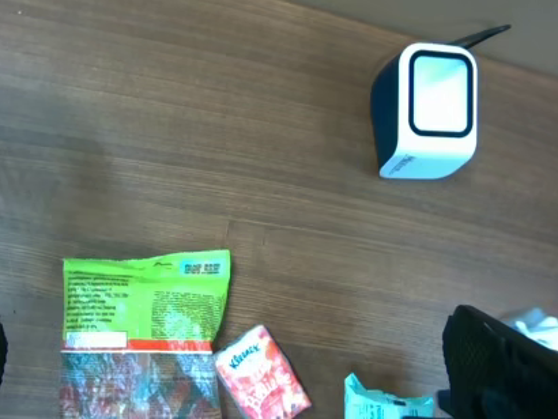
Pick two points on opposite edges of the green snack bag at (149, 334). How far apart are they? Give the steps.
True size ≈ 12.1 cm
Edge pixels: (63, 334), (214, 334)
Size in the image = 214 − 63 = 151 px
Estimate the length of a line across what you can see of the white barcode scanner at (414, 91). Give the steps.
True size ≈ 10.2 cm
Edge pixels: (376, 81), (477, 110)
Size in the image = √((477 − 376)² + (110 − 81)²) = 105 px
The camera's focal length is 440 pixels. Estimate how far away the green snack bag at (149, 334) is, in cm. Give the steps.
Distance = focal length × true size / size in the image = 440 × 12.1 / 151 = 35.3 cm
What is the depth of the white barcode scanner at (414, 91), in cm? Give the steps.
Distance = focal length × true size / size in the image = 440 × 10.2 / 105 = 42.7 cm
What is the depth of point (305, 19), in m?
0.530
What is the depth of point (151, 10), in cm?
49.4
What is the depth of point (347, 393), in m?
0.373
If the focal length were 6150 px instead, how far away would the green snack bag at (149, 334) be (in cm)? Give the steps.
Distance = focal length × true size / size in the image = 6150 × 12.1 / 151 = 492.8 cm
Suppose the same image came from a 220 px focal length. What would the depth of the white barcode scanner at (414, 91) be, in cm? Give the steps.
Distance = focal length × true size / size in the image = 220 × 10.2 / 105 = 21.4 cm
